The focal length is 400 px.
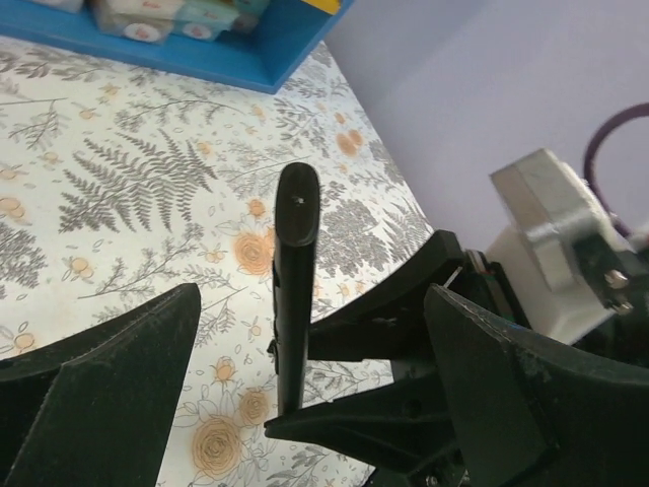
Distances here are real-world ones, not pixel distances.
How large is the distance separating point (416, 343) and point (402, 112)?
56.3 centimetres

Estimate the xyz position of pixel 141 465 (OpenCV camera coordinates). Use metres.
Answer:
(-0.045, 0.055, 0.100)

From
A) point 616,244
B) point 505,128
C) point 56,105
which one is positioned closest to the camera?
point 616,244

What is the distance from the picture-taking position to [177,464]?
0.875ft

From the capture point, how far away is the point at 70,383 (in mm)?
71

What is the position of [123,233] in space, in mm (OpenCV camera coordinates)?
(-152, -11, 312)

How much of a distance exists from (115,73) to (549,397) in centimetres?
42.8

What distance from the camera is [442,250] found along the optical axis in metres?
0.189

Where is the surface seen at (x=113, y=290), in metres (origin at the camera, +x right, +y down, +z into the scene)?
(-0.148, 0.032, 0.288)

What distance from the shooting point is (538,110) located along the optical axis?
1.873 ft

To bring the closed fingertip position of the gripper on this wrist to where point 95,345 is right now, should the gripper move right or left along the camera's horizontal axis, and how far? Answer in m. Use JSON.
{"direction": "left", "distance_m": 0.047}

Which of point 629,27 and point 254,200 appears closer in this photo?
point 254,200

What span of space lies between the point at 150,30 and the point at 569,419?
45.2cm

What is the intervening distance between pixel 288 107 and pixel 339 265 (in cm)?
23.3

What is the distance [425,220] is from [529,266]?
0.507m

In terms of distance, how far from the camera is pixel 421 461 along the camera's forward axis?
19.0 centimetres

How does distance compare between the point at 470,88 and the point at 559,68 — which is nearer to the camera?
the point at 559,68

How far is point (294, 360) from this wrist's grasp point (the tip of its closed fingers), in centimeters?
2.9

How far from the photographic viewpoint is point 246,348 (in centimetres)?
34.0

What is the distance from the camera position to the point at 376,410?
17.7 centimetres

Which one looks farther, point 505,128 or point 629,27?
point 505,128

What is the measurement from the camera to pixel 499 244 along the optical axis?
0.191 metres

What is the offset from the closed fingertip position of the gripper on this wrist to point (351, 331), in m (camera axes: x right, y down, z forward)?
(0.021, 0.029, 0.072)

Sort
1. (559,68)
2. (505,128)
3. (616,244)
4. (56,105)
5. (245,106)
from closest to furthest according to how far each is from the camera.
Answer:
(616,244) < (56,105) < (245,106) < (559,68) < (505,128)

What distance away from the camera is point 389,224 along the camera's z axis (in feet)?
1.897

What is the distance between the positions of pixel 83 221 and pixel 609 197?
2.080 ft

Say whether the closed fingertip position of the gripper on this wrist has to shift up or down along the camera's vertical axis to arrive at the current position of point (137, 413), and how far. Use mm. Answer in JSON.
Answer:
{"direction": "down", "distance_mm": 23}
